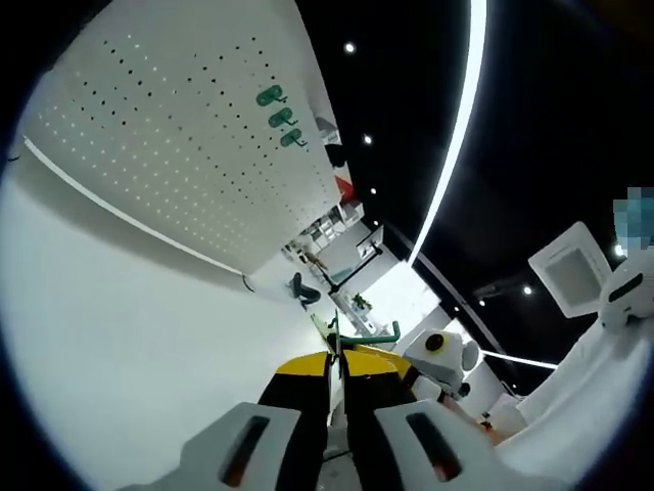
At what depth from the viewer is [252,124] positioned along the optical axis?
29.2cm

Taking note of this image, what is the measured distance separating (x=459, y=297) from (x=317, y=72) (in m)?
5.338

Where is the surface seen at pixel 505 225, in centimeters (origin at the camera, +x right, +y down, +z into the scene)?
(235.8, -33.8, 223.0)

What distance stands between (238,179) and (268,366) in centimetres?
36.4

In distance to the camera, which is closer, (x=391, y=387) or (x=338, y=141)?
(x=391, y=387)

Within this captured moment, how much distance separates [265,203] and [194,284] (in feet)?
0.747

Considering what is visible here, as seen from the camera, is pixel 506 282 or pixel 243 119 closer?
pixel 243 119

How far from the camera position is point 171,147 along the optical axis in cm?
22.6

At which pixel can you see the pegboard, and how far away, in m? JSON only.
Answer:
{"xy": [194, 153], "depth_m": 0.262}

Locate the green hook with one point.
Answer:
(367, 340)

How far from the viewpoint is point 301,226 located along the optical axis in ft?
2.006

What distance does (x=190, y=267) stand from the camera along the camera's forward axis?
1.212ft

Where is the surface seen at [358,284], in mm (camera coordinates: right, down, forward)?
(714, 939, 5833)

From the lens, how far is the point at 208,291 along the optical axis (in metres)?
0.378

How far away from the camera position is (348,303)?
3.649m

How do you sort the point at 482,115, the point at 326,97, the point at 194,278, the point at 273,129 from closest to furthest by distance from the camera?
the point at 273,129 < the point at 194,278 < the point at 482,115 < the point at 326,97

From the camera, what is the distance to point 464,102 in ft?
3.885

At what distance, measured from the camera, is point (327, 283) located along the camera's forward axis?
245.7 centimetres

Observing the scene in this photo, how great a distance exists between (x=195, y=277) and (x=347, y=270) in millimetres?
1998
